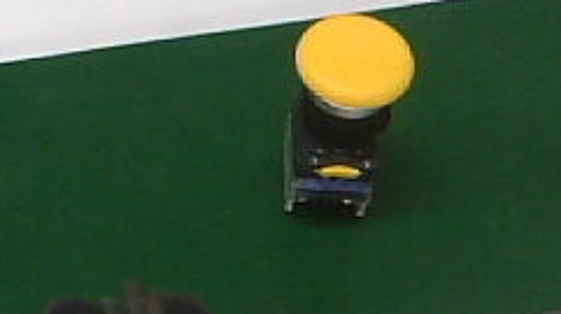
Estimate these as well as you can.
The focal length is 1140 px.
What's the actual width across the yellow button at <354, 59>? Round it.
Just about 4 cm.
What's the range from the camera to the yellow button at <354, 59>? Round it.
The yellow button at <354, 59> sits about 37 cm away.
